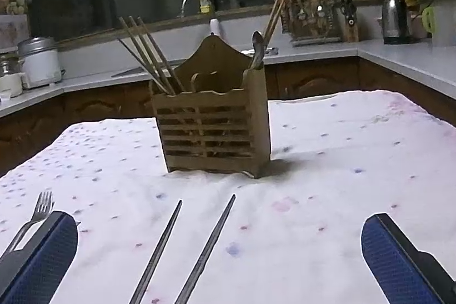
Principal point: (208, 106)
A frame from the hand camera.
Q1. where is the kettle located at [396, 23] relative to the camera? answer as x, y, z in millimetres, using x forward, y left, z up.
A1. 1326, -797, 401

